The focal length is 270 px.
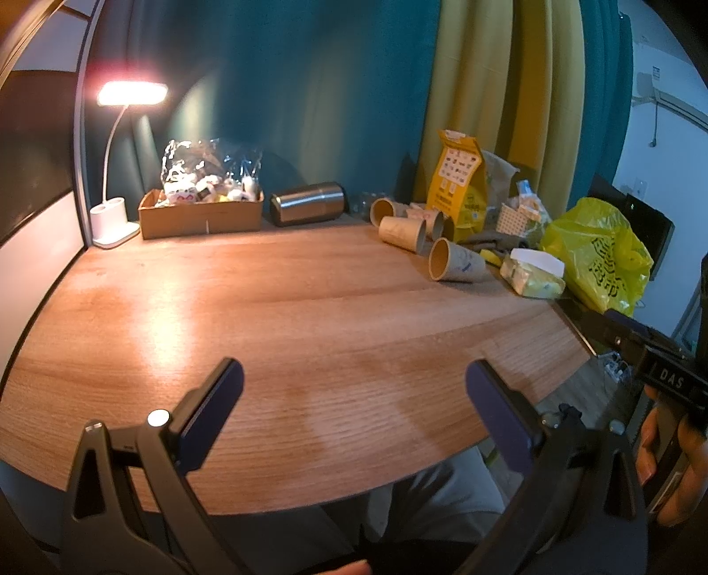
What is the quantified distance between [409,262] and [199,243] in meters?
0.394

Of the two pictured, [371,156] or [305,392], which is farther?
[371,156]

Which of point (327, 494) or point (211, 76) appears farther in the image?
point (211, 76)

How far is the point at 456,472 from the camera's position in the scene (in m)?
0.341

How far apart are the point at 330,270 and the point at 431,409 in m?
0.265

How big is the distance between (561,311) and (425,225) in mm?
333

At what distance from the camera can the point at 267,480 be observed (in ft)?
0.517

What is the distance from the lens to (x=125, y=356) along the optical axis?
21.0cm

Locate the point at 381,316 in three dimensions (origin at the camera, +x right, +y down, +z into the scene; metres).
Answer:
(0.038, 0.039, 0.351)

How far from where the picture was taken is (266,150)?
0.549 m

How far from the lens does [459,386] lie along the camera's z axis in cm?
26.6

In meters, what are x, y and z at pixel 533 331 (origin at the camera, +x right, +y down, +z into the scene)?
(0.292, 0.074, 0.364)

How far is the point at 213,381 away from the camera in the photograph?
0.085 m

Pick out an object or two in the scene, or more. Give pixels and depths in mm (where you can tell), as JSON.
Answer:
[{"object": "wooden table", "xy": [266, 310], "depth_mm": 324}, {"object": "lit desk lamp", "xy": [113, 221]}]

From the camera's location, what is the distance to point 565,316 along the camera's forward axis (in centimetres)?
40.0

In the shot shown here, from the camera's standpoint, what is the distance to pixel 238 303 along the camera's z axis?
326mm

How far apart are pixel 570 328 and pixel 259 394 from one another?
511 millimetres

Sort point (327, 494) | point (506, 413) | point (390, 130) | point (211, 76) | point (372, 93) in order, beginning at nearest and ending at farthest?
1. point (506, 413)
2. point (327, 494)
3. point (211, 76)
4. point (372, 93)
5. point (390, 130)
